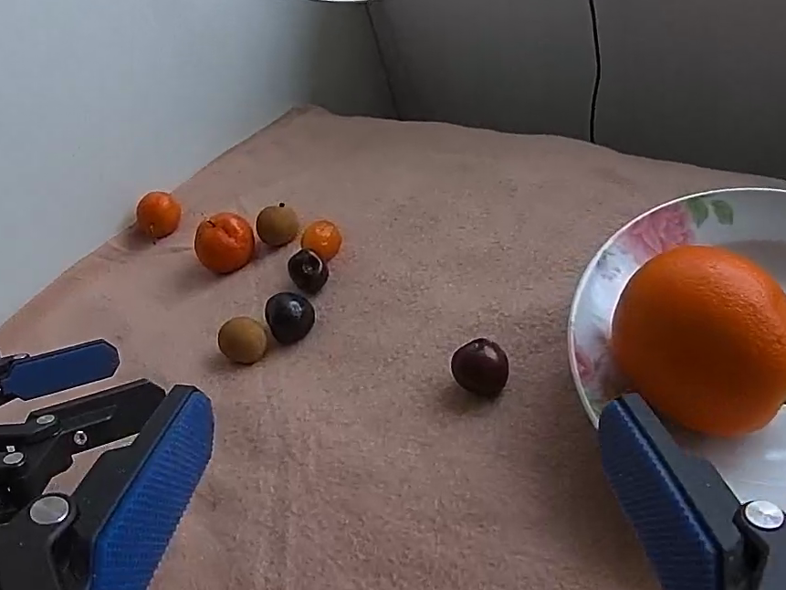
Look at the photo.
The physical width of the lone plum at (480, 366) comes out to 3 cm.
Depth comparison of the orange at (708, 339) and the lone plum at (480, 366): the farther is the lone plum.
